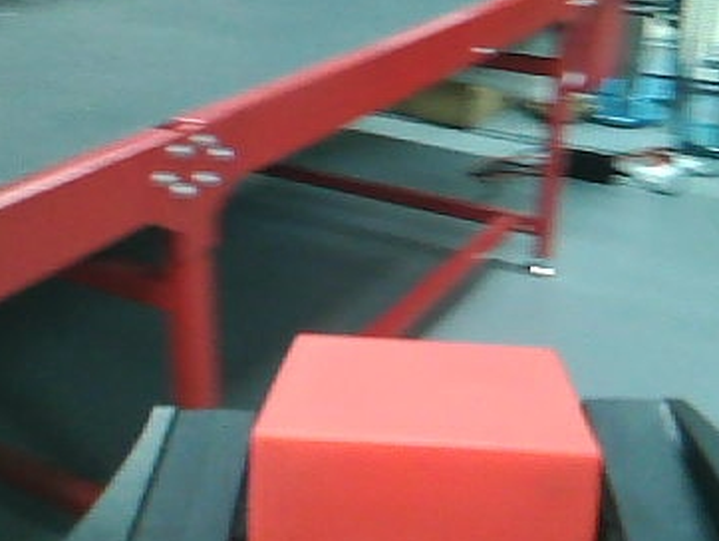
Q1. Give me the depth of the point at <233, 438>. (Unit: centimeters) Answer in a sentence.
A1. From where the picture was taken, the point at <233, 438> is about 11.2 centimeters away.

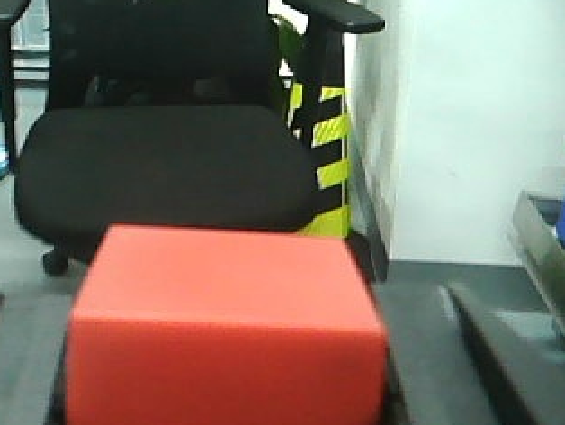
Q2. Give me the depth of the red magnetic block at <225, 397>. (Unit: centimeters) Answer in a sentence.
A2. From where the picture was taken, the red magnetic block at <225, 397> is about 9.0 centimeters away.

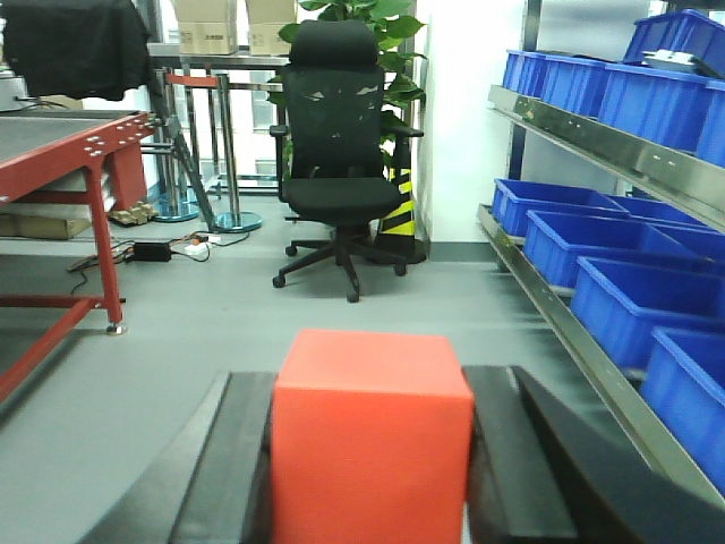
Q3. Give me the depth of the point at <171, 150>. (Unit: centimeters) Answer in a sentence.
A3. From where the picture was taken, the point at <171, 150> is about 278.6 centimeters away.

